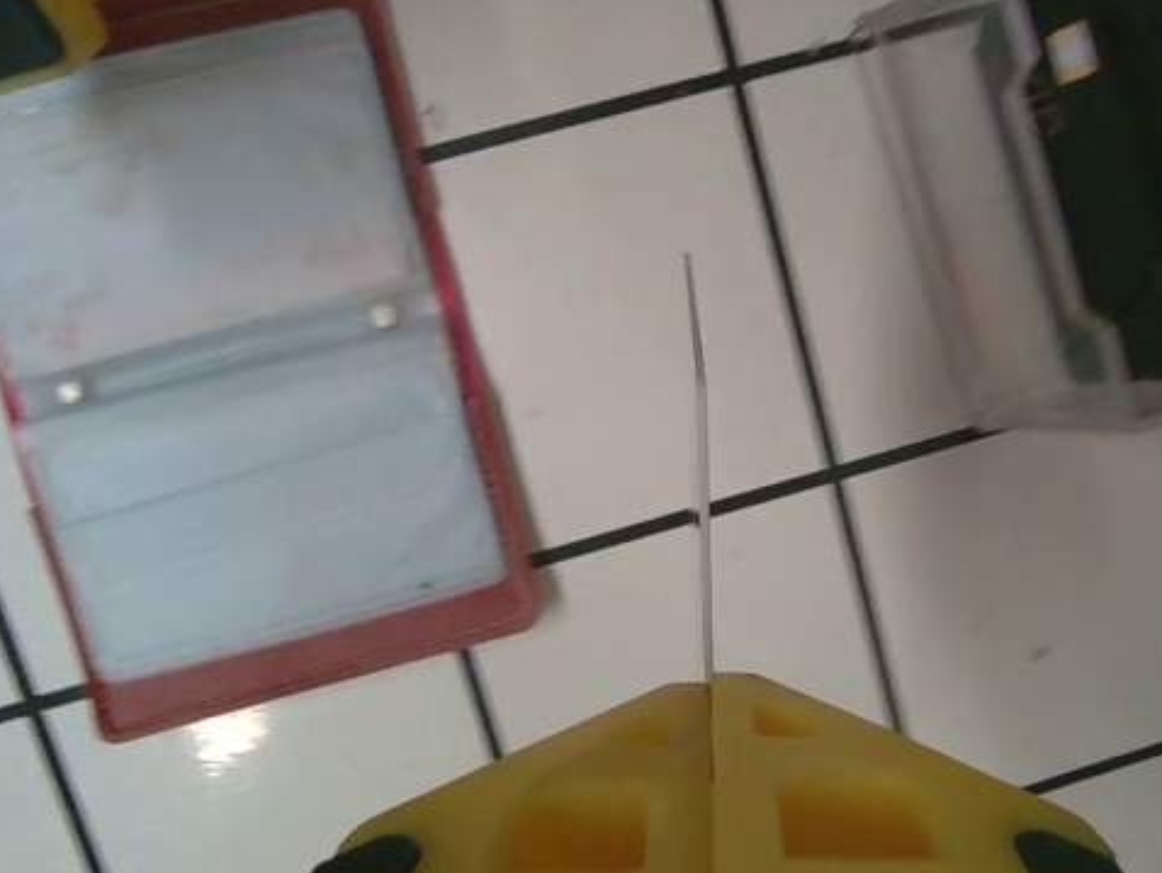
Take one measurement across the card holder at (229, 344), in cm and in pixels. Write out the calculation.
Actual size ≈ 15.5 cm
Edges: (132, 16), (318, 686)
Size in pixels = sqrt((318 - 132)^2 + (686 - 16)^2) = 695 px
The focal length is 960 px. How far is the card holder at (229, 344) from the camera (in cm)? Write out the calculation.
Distance = focal length * actual size / size in pixels = 960 * 15.5 / 695 = 21.4 cm
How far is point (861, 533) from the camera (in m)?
0.24
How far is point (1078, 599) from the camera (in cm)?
25.1
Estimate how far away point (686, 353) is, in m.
0.23
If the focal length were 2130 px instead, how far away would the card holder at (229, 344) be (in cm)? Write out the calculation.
Distance = focal length * actual size / size in pixels = 2130 * 15.5 / 695 = 47.5 cm
